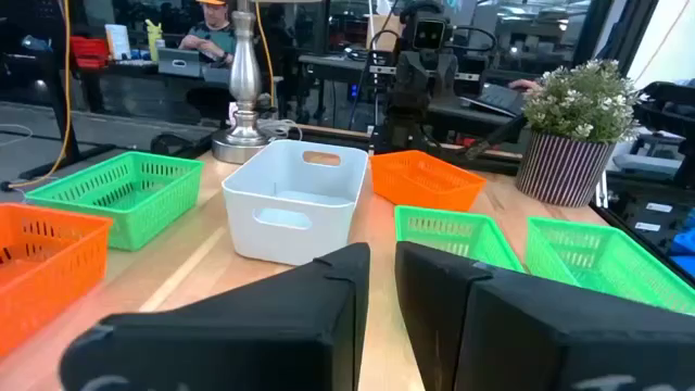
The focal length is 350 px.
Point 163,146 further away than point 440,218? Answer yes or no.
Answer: Yes.
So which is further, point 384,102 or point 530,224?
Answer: point 384,102
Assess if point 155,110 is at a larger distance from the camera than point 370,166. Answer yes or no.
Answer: Yes.
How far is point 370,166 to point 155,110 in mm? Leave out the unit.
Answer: 2922
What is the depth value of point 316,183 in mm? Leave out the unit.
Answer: 542
